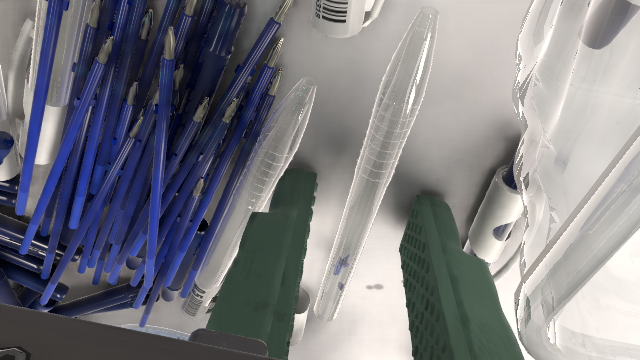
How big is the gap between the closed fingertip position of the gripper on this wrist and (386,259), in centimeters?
3.1

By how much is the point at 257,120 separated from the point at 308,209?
0.03m

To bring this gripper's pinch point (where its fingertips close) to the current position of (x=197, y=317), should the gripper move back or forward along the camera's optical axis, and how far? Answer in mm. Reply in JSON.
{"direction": "forward", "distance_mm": 53}

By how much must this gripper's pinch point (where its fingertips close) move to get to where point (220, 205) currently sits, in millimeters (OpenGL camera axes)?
(-43, 1, -4)

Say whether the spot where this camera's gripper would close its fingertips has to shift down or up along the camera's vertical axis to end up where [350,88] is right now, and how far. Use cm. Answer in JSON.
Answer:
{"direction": "up", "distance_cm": 3.2}

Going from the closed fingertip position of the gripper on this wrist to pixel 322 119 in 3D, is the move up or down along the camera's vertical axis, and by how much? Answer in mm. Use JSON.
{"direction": "up", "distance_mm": 26}

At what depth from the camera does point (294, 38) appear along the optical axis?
0.12 metres

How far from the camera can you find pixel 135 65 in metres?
0.12

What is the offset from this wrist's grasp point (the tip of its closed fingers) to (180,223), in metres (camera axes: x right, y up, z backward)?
(-0.057, -0.004, -0.007)

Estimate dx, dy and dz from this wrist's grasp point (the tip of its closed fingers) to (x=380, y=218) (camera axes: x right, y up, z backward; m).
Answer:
(0.007, -0.003, -0.007)

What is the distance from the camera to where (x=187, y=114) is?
12.9cm

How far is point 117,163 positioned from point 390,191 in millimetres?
80

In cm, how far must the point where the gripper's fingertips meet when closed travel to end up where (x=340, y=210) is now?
0.9

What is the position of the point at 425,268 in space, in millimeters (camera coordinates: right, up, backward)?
(25, -21, -118)

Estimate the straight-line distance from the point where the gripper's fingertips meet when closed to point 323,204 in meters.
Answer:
0.01

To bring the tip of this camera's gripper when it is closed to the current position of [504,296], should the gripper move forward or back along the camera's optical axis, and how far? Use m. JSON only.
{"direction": "forward", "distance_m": 0.028}

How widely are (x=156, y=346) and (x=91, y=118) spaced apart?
102mm

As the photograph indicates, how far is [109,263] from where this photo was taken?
188 millimetres

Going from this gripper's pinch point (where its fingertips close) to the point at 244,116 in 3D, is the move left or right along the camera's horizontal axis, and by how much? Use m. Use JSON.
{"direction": "left", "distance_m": 0.032}

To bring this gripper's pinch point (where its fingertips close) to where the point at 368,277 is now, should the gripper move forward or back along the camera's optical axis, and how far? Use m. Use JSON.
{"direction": "forward", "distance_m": 0.032}
